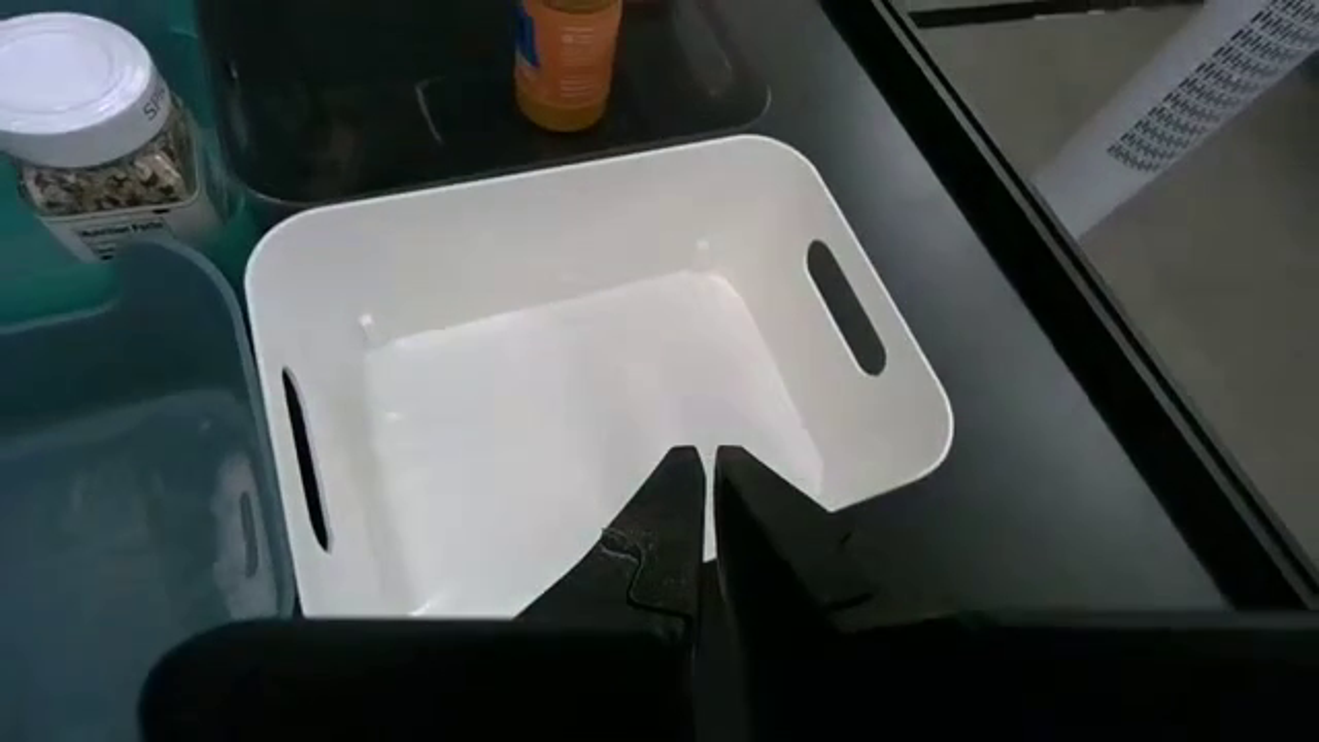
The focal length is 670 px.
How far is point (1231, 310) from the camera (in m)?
1.639
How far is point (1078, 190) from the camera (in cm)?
135.2
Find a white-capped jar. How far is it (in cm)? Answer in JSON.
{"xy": [85, 114], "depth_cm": 17.2}
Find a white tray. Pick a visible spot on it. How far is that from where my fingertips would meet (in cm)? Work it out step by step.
Where the fingertips would meet: at (722, 481), depth: about 10.9 cm
White tray: at (598, 353), depth: about 28.8 cm
Forward = object depth - fingertip depth = 28.8 - 10.9 = 17.9 cm
Right of the fingertips: about -3.6 cm
Down from the fingertips: about -2.4 cm
Distance = sqrt(forward^2 + right^2 + down^2) = sqrt(17.9^2 + (-3.6)^2 + (-2.4)^2) = 18.4 cm
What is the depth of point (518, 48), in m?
0.305
